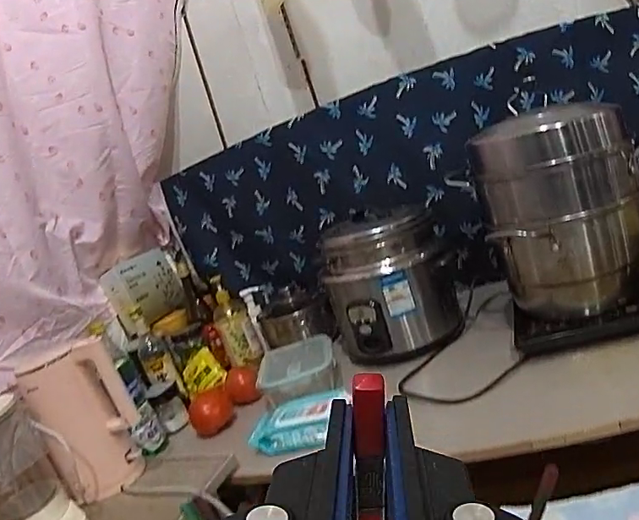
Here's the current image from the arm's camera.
Find the depth of the point at 353,314. Roughly is fine.

About 1.0 metres.

Distance from camera to the point at 125,308: does it exceed 1.8 metres? Return a boolean.

false

How far apart are the point at 54,163 and the point at 259,85 in real space, point to point? Roughly is fine.

Close to 0.6 metres.

Guess how far the point at 119,74 is from the lens. Roughly is fine.

Looks like 1.2 metres.

